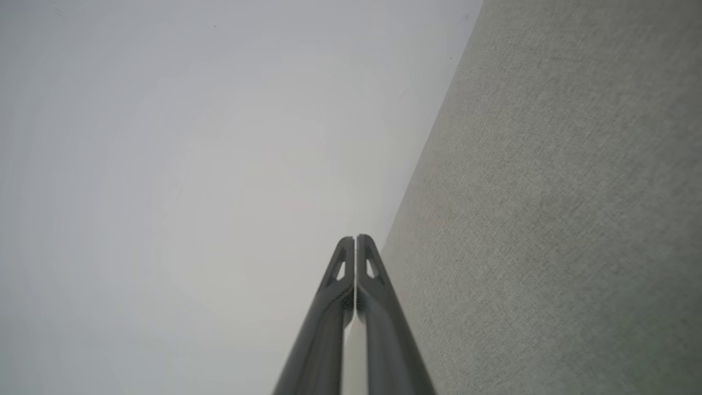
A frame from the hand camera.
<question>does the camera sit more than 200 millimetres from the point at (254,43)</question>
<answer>Yes</answer>
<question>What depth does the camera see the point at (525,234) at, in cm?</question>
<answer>17</answer>
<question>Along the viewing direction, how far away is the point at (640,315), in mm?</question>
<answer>108</answer>
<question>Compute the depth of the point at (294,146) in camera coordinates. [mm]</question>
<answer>498</answer>
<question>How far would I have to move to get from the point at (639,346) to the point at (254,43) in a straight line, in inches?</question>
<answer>21</answer>
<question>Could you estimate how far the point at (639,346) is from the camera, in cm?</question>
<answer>11</answer>
